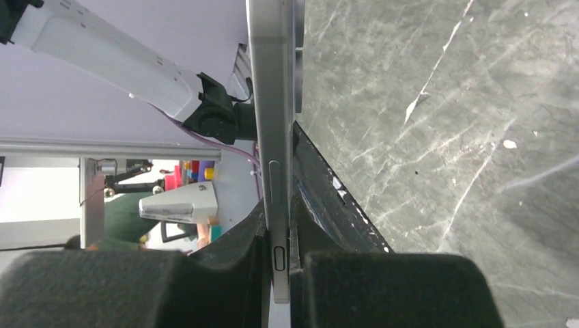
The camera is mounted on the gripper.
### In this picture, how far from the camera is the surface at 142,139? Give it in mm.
760 millimeters

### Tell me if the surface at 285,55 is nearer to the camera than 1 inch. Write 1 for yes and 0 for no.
0

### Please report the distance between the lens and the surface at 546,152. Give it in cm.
17.3 centimeters

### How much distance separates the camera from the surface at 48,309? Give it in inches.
1.2 inches

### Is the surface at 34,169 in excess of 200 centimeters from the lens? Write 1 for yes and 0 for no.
1

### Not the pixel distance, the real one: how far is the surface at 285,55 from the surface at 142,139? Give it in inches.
31.4 inches

